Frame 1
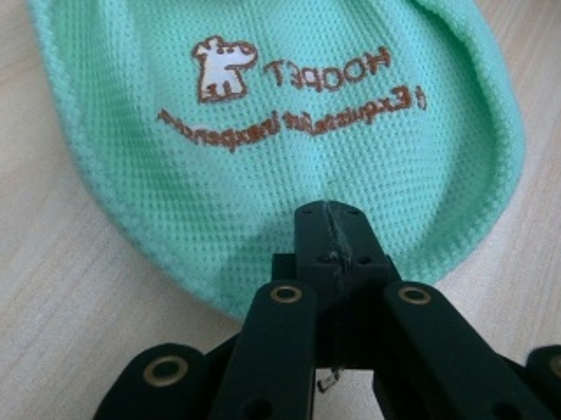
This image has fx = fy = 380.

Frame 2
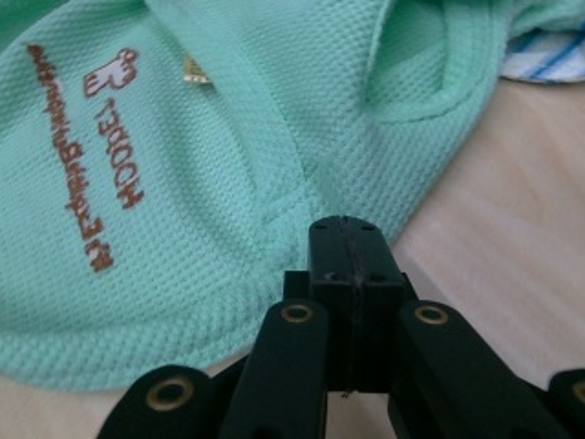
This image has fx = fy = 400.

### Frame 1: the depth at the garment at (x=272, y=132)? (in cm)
10.0

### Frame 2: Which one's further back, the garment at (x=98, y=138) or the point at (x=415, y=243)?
garment at (x=98, y=138)

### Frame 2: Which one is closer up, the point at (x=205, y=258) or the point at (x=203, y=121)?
point at (x=205, y=258)

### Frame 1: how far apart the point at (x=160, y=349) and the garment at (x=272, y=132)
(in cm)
6.0

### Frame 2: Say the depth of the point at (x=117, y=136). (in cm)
13.8

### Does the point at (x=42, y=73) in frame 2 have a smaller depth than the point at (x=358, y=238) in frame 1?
No

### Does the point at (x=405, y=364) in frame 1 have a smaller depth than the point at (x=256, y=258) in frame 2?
Yes

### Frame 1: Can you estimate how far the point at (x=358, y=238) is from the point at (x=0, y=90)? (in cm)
11.4

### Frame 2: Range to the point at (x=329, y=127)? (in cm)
11.0

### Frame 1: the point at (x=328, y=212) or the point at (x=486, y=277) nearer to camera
point at (x=328, y=212)

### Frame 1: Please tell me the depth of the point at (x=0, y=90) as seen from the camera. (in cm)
11.6

